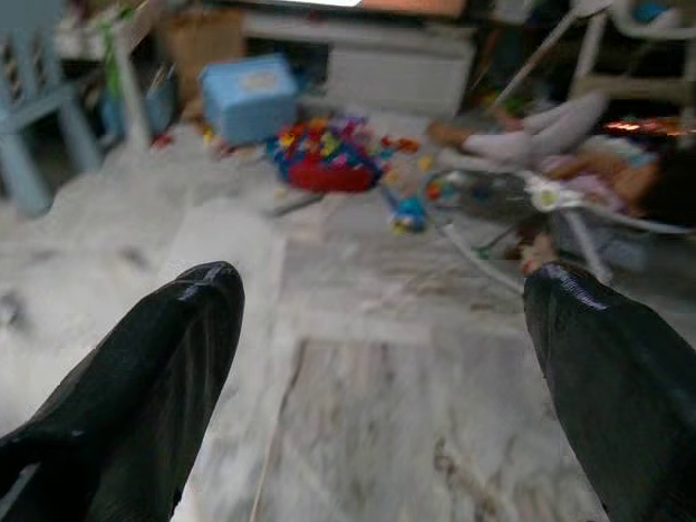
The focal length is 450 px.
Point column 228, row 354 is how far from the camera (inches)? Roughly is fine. 4
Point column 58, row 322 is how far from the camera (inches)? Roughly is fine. 39
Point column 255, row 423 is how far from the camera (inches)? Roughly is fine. 35
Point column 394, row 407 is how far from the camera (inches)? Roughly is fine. 36
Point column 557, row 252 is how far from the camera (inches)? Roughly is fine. 49
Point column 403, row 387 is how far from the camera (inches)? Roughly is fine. 38
